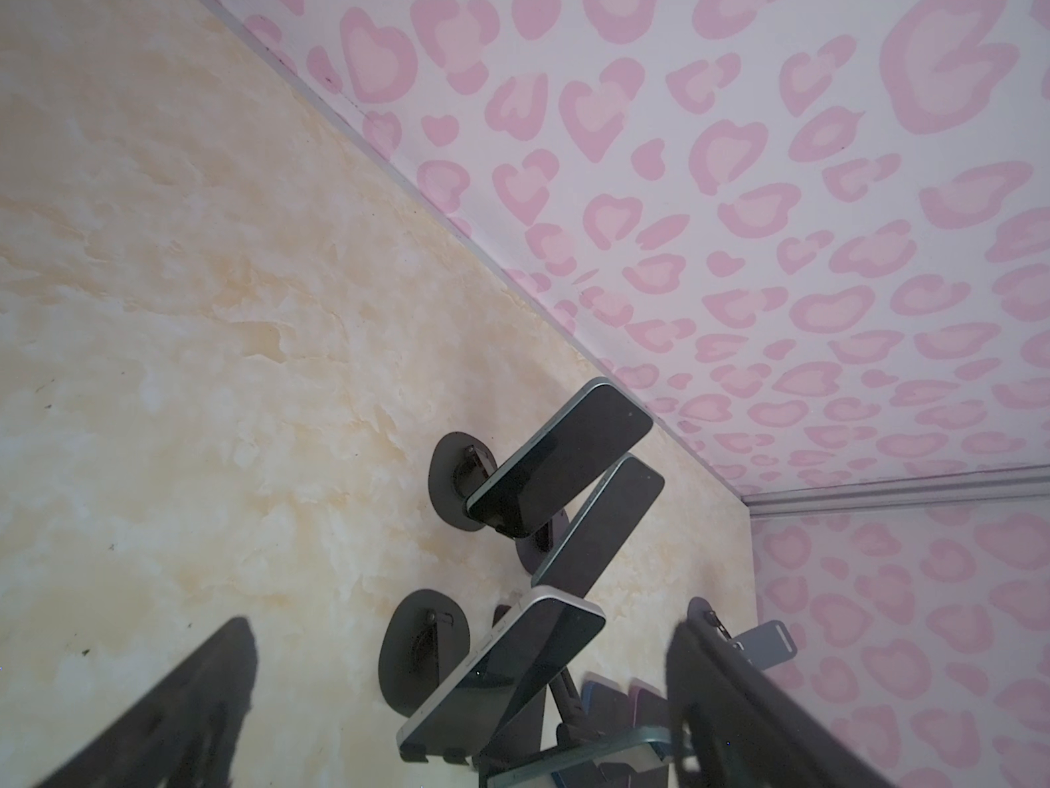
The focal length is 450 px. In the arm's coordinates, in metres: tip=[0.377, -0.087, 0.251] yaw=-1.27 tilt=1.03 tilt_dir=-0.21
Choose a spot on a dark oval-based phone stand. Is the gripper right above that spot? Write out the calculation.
Dark oval-based phone stand: at (426, 634)
Spot straight below the gripper: (196, 605)
Error right in the image ≈ 0.164 m
Error up in the image ≈ -0.024 m
Image right, in the arm's axes = (cos(yaw), sin(yaw)) = (cos(-1.27), sin(-1.27)) = (0.296, -0.955)
Image up, in the arm's axes = (-sin(yaw), cos(yaw)) = (0.955, 0.296)
Move = error right * image right + error up * image up = 0.164 * (0.296, -0.955) + (-0.024) * (0.955, 0.296) = (0.026, -0.164) m
New position = tip + move = (0.377, -0.087) + (0.026, -0.164) = (0.403, -0.251) m
Distance to move = sqrt(0.026^2 + (-0.164)^2) = 0.166 m
Lined up (within 0.02 m)? 0.166 >= 0.02, so no
